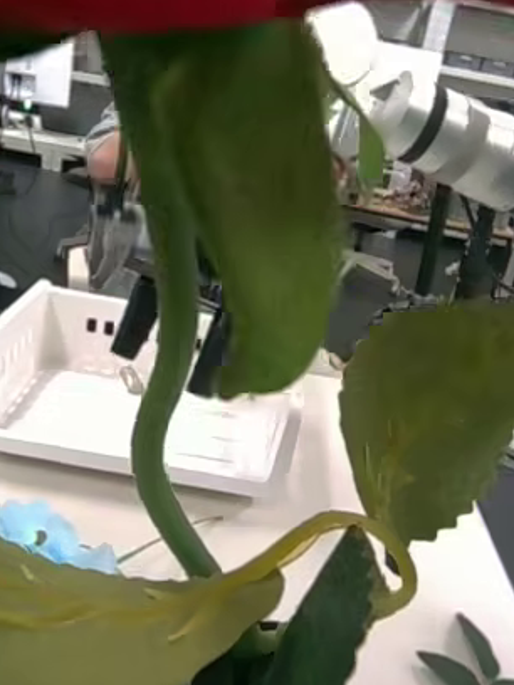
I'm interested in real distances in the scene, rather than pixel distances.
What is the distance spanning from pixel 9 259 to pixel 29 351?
259.8 cm

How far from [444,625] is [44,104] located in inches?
114.50

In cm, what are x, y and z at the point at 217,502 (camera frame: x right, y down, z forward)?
(-4.3, 17.6, 73.1)

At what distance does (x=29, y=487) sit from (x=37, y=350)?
0.802ft

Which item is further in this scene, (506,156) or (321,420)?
(321,420)

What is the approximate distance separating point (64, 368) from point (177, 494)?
29.9cm

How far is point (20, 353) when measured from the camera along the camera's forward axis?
2.710ft

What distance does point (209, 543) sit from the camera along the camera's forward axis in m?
0.669

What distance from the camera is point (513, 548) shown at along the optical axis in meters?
2.000

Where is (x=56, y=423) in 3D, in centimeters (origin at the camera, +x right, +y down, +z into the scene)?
(-24.2, 9.8, 79.7)

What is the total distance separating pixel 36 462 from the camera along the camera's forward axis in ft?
2.402

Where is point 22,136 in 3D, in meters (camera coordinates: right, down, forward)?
(-1.017, -0.897, 2.798)

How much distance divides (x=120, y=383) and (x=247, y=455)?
0.222 metres

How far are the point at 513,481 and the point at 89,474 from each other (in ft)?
6.415

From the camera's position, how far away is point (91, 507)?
68.4cm

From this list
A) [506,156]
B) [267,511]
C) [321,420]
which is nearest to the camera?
[506,156]

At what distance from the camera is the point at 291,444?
0.732 metres

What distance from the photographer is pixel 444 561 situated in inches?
28.09

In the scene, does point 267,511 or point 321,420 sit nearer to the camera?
point 267,511

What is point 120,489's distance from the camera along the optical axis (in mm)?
718

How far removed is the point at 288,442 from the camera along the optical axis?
2.399 feet

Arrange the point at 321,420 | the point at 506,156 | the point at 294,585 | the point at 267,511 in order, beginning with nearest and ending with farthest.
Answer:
the point at 506,156, the point at 294,585, the point at 267,511, the point at 321,420
